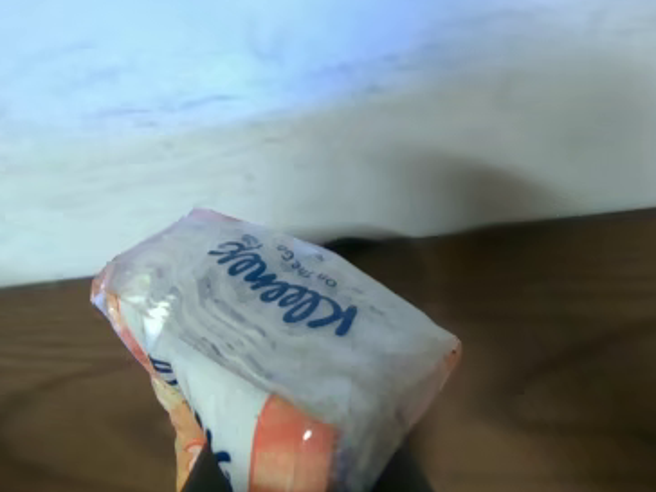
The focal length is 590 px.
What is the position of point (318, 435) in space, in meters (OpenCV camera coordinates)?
(-0.001, 0.021, 0.065)

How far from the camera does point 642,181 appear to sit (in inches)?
13.25

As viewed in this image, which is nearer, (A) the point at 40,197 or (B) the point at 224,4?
(B) the point at 224,4

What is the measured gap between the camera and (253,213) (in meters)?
0.353

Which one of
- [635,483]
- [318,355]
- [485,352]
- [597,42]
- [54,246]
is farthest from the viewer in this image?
[54,246]

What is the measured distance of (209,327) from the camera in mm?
80

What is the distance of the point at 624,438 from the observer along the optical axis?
0.292m

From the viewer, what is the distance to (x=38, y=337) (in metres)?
0.391

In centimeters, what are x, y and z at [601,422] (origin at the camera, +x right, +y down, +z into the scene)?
(13.5, 8.8, 29.7)

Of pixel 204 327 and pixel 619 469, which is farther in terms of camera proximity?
pixel 619 469

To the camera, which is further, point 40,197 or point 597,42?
point 40,197

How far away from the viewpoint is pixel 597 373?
1.014ft

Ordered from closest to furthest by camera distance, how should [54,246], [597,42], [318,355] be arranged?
1. [318,355]
2. [597,42]
3. [54,246]

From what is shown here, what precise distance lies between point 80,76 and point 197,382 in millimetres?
222

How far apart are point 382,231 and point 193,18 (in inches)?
7.23

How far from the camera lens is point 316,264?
8.8 centimetres

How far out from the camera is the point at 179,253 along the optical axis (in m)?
0.093

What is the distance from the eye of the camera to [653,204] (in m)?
0.354

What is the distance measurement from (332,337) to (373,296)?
0.037 feet

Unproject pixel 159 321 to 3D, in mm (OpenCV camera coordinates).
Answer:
(-25, 11, 85)

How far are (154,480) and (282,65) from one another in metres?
0.237

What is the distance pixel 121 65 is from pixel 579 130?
0.728 feet

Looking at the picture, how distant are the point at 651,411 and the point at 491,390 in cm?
7.5
